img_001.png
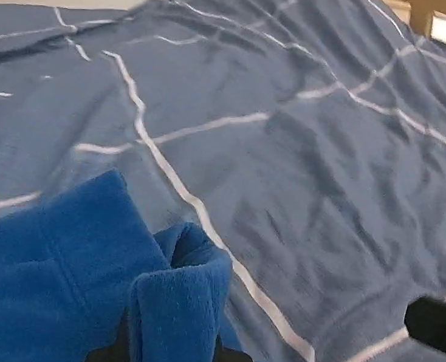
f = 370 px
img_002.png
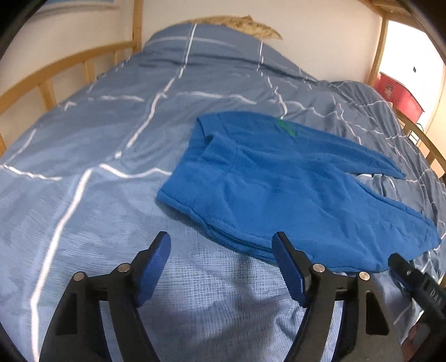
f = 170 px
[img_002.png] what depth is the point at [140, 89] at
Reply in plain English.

The z-distance from the camera to the point at [140, 89] is 38.9 cm.

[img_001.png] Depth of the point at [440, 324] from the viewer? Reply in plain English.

Looking through the camera, the point at [440, 324] is about 11.4 cm away.

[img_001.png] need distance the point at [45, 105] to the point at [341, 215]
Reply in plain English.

The distance from the point at [45, 105] to the point at [341, 215] is 32.4 cm.

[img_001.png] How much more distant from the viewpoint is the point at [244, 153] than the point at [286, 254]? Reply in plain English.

The distance from the camera to the point at [244, 153] minus the distance to the point at [286, 254] comes out to 10.8 cm.

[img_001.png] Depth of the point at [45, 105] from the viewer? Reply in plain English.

The range from the camera to the point at [45, 105] is 37.7 cm.

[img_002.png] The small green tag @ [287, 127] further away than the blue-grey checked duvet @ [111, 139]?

yes

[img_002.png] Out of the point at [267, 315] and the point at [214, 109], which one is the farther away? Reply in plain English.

Given the point at [267, 315] and the point at [214, 109], the farther one from the lens is the point at [214, 109].

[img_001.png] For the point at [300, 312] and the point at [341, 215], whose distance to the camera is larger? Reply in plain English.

Of the point at [300, 312] and the point at [341, 215], the one farther from the camera is the point at [341, 215].

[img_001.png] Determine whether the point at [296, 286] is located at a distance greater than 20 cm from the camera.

yes

